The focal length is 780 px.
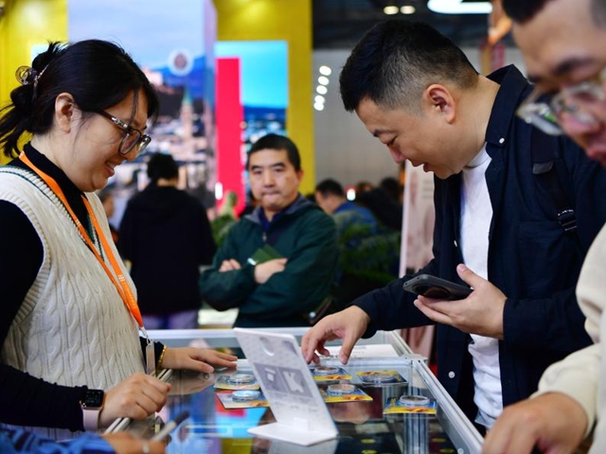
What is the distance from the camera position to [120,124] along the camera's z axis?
2.08 metres

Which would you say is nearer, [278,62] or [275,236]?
[275,236]

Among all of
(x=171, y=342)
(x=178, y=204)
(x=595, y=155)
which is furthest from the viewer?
(x=178, y=204)

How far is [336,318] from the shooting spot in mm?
2134

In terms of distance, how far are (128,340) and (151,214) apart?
3.43m

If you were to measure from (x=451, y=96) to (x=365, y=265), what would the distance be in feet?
10.9

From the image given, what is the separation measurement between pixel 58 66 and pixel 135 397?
3.10ft

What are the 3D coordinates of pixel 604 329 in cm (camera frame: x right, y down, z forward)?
(45, 15, 115)

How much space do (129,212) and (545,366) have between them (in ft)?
13.3

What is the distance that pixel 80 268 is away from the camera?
6.33ft

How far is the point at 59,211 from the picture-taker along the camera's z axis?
1.94 m

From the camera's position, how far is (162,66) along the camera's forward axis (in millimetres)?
8820

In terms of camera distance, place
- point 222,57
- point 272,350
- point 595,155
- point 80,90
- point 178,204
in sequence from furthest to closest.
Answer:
point 222,57 → point 178,204 → point 80,90 → point 272,350 → point 595,155

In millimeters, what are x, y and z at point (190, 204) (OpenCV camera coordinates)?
(-794, -158, 5547)

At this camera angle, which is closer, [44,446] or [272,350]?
[44,446]

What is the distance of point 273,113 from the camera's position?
41.6ft

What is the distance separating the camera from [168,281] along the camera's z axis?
17.8 feet

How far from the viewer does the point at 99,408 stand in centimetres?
171

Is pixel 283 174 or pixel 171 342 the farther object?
pixel 283 174

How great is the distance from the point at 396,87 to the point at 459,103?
17 cm

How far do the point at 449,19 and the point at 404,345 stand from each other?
49.5ft

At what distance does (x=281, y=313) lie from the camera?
375 cm

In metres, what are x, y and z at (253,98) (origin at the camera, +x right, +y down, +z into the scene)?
(-0.80, -2.07, 12.60)
